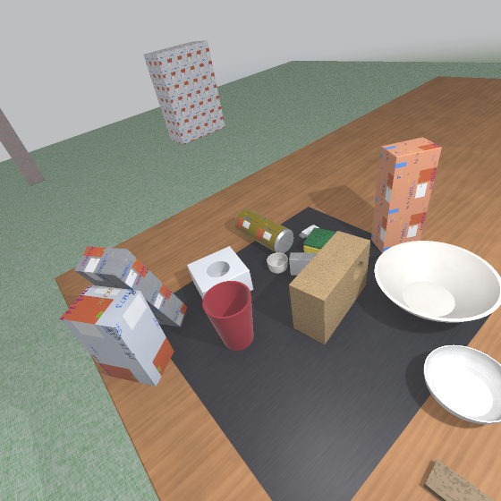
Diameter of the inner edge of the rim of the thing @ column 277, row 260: 0.037 metres
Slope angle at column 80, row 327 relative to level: 90 degrees
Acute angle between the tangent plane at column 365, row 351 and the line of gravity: 90 degrees
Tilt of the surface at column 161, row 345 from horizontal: 90 degrees
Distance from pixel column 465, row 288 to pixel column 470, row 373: 0.134 metres
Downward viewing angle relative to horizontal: 39 degrees
